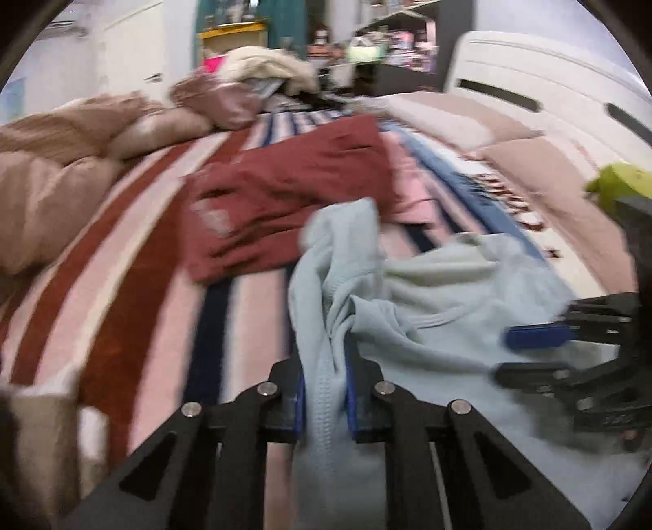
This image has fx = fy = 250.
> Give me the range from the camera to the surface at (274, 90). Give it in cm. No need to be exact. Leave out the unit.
120
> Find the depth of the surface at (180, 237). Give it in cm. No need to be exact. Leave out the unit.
25
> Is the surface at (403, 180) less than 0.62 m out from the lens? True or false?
true
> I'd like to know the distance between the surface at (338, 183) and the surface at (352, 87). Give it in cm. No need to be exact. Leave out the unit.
146
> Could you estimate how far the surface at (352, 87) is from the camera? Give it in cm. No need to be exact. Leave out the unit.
122
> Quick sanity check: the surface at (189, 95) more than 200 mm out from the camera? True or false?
true
